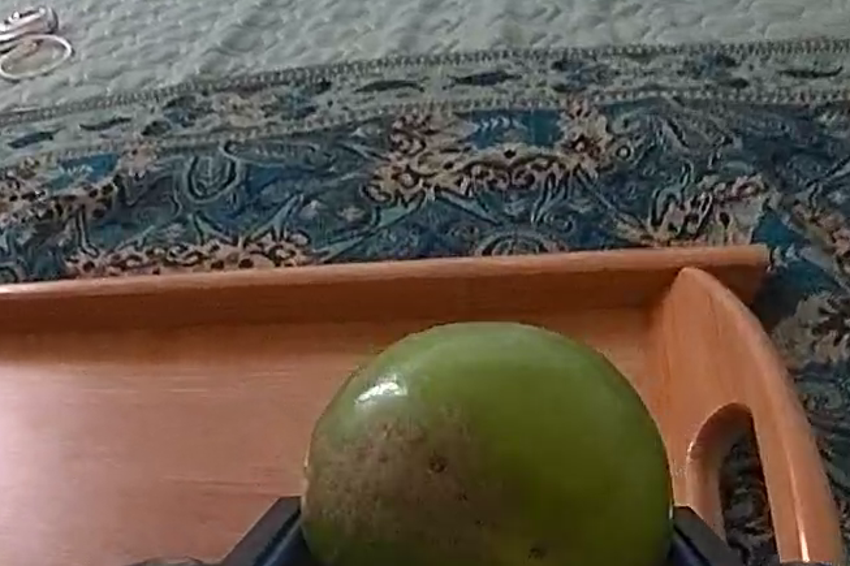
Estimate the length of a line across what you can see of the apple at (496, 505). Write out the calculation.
True span ~ 4.5 cm
Opposite edges: (307, 479), (670, 529)
Span in pixels = sqrt((670 - 307)**2 + (529 - 479)**2) = 366 px
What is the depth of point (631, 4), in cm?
62.6
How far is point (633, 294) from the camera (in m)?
0.319
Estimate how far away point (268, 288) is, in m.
0.332
